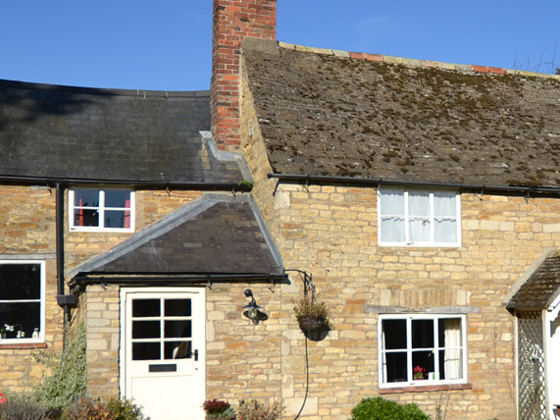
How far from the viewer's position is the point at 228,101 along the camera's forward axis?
18.0 meters

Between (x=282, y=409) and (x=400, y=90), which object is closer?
(x=282, y=409)

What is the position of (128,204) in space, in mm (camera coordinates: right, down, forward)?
(-2882, -97, 16690)

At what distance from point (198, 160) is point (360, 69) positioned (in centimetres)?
432

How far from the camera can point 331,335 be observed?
47.5 feet

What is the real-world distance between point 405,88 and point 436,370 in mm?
6546

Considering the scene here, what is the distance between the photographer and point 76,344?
15.0 metres

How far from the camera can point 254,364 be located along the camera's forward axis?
1424cm

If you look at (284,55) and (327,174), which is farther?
(284,55)

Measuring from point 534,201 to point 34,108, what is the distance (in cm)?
1064

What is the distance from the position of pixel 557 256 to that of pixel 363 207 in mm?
3949

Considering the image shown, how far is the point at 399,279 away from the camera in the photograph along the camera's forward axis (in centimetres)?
1493

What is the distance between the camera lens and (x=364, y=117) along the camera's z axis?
16783 mm

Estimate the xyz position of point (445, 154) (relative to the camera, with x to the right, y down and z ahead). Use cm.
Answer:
(324, -109, 1603)

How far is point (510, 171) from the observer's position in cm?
1596

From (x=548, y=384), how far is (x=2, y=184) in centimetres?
1078

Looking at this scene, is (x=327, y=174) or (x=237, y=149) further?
(x=237, y=149)

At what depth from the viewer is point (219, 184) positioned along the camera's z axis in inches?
661

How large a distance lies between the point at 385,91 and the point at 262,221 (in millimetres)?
4399

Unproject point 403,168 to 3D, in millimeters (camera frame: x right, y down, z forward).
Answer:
(2298, -778, 15296)

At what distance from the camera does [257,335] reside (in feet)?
46.9
